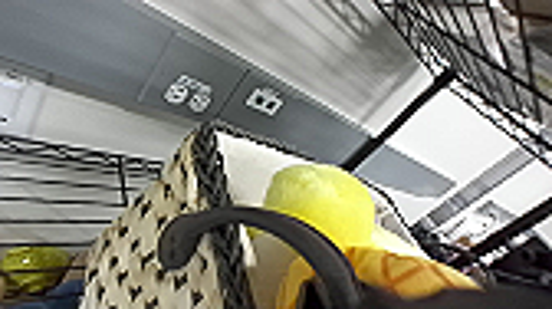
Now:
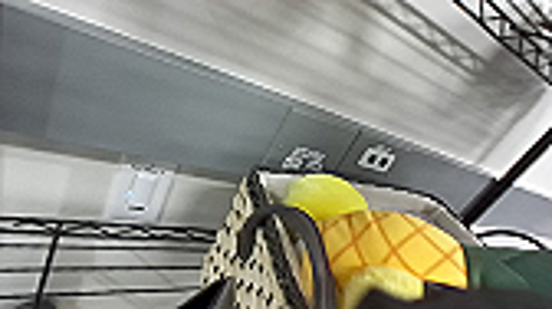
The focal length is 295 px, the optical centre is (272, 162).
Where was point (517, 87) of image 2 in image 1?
[397, 56]
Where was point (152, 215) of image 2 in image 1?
[18, 127]
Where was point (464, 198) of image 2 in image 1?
[345, 152]
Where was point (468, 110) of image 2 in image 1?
[355, 70]
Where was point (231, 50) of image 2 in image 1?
out of view
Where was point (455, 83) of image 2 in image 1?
[344, 42]
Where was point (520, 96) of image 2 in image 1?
[400, 67]
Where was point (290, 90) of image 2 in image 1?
[176, 12]
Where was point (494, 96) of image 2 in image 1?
[378, 62]
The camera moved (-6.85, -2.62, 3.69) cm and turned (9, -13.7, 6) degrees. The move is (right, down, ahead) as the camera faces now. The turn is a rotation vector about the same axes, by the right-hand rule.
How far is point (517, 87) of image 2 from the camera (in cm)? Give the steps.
Match in image 1: (397, 56)
Lens distortion: small
With the camera's turn undone = (397, 56) rotated by (-9, 13.7, -6) degrees = (471, 78)
Parallax in x = 471 - 517 = -46 px
Pixels from centre = 471 - 272 = 199 px
Depth = (focal length · move right - pixels from centre · move ahead) / parallax = (295 · (-6.85) - 199 · 3.69) / (-46) = (-2020.75 - 734.31) / (-46) = -2755.06 / (-46) = 59.9 cm
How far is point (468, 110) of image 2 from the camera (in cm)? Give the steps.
Match in image 1: (355, 70)
Lens distortion: small
With the camera's turn undone = (355, 70) rotated by (-9, 13.7, -6) degrees = (424, 100)
Parallax in x = 424 - 468 = -44 px
Pixels from centre = 424 - 272 = 152 px
Depth = (focal length · move right - pixels from centre · move ahead) / parallax = (295 · (-6.85) - 152 · 3.69) / (-44) = (-2020.75 - 560.88) / (-44) = -2581.63 / (-44) = 58.7 cm
